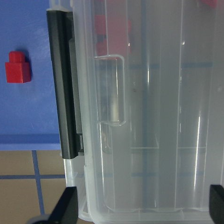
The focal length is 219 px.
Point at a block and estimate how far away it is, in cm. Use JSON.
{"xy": [18, 67], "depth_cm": 40.1}
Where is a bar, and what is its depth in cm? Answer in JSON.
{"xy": [64, 93], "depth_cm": 25.5}
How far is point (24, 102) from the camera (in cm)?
44.5
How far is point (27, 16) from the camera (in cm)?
39.5
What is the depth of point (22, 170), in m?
0.49
